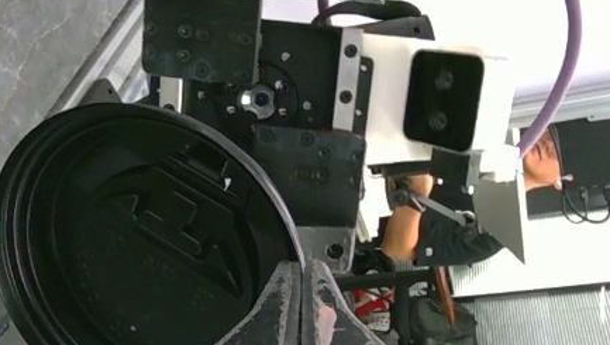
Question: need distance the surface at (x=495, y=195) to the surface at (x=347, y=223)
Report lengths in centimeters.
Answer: About 99.9 centimeters.

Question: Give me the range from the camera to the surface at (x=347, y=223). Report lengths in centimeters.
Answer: About 27.4 centimeters.

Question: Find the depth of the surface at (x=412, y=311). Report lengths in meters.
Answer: About 4.177 meters.

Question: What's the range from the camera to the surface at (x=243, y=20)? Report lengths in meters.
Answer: About 0.258 meters.

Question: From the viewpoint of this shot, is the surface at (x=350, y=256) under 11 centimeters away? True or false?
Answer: False.

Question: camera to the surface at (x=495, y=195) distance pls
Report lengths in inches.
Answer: About 47.5 inches.

